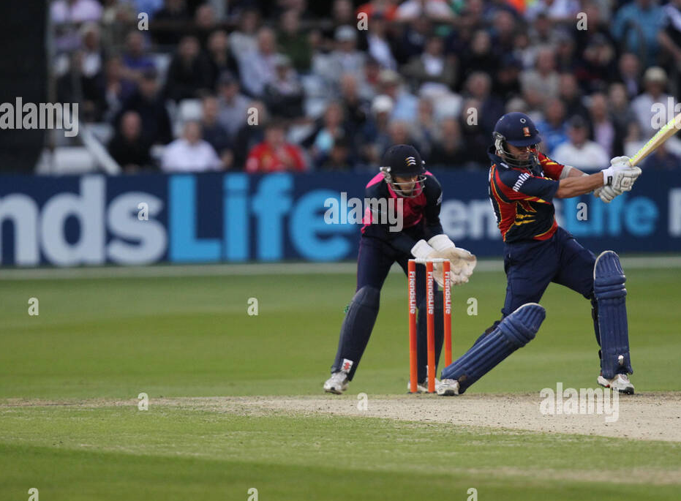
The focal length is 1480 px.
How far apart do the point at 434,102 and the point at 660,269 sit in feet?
14.8

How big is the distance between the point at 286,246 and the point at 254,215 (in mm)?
679

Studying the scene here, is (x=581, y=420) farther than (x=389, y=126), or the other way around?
(x=389, y=126)

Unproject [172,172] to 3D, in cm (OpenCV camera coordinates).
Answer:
(-245, -113, 2169)

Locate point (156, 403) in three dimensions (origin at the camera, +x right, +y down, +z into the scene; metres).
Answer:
(-1.44, 1.19, 11.61)

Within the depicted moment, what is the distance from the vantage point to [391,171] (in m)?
11.3

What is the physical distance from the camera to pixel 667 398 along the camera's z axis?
1120 cm

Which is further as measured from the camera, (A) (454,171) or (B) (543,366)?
(A) (454,171)

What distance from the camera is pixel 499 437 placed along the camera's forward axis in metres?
9.67

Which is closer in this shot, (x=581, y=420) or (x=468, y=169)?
(x=581, y=420)

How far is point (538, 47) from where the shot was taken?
2365 cm

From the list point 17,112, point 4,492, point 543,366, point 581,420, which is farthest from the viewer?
point 17,112

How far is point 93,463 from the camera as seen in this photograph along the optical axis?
915 centimetres

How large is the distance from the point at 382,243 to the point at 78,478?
3875 mm

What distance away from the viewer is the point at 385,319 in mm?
17293

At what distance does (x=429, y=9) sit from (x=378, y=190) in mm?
13732

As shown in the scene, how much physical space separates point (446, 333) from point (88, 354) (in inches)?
189

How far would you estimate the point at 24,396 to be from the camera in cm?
1219

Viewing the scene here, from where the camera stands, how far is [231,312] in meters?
17.8

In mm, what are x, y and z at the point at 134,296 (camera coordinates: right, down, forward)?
(-2668, 596, 19217)

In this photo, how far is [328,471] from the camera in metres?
8.78

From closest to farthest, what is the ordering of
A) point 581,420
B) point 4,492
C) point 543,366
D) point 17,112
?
point 4,492, point 581,420, point 543,366, point 17,112

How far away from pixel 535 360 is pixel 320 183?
8.44 meters
